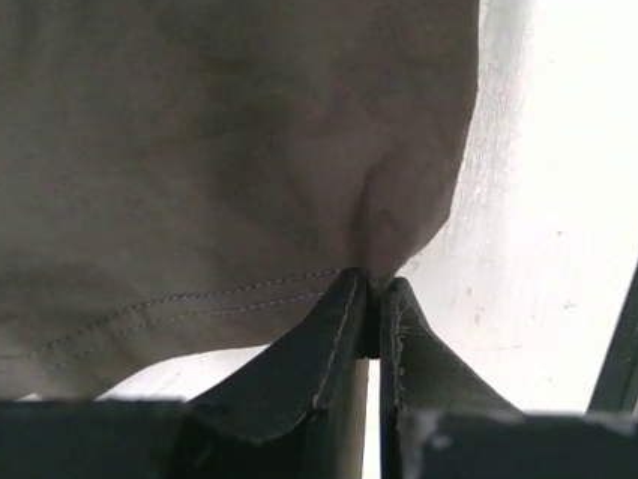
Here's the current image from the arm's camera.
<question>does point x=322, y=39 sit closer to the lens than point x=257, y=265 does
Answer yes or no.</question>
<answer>yes</answer>
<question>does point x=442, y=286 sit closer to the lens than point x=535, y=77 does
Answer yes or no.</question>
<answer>no</answer>
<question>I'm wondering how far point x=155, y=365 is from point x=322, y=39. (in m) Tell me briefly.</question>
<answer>Just about 0.098 m.</answer>
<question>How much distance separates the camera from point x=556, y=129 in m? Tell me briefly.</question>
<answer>0.159 m from the camera.</answer>
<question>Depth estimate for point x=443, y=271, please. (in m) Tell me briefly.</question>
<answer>It's roughly 0.175 m from the lens.</answer>
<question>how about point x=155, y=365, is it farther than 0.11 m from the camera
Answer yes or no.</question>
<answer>yes</answer>
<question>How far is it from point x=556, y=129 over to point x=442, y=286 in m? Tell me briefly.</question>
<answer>roughly 0.052 m</answer>
